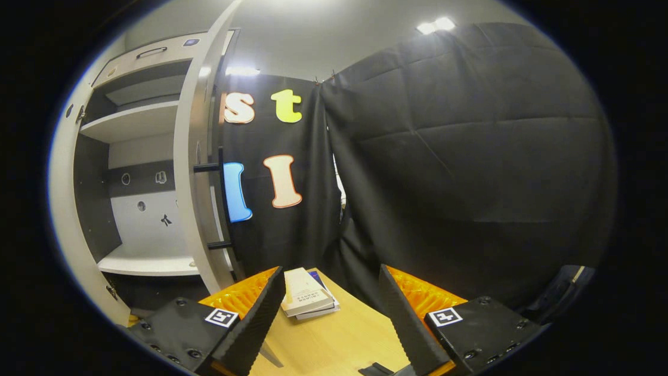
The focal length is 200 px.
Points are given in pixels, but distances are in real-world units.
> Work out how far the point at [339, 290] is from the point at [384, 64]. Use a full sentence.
The point at [339, 290] and the point at [384, 64] sit about 47.5 in from each other.
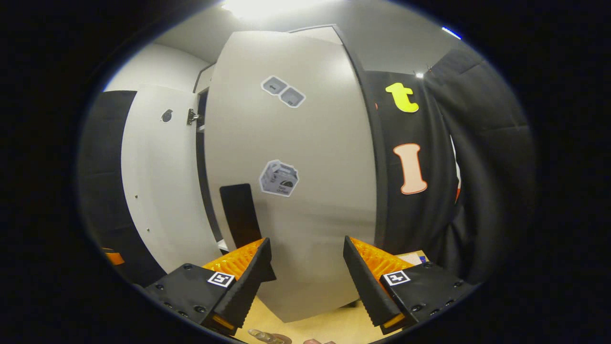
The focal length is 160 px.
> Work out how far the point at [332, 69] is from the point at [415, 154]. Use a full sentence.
The point at [332, 69] and the point at [415, 154] sit about 29.3 in from each other.
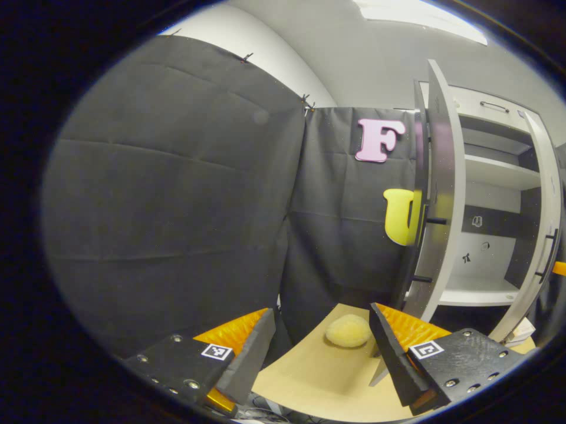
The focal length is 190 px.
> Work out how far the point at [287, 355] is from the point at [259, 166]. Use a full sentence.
The point at [287, 355] and the point at [259, 166] sit about 36.4 in from each other.
